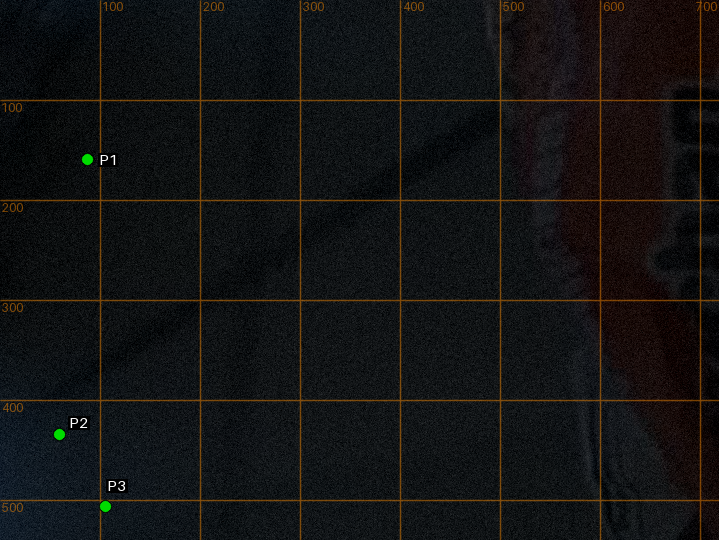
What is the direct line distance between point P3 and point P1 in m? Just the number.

1.16

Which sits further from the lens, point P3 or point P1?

point P1

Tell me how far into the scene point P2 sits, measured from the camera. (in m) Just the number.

3.13

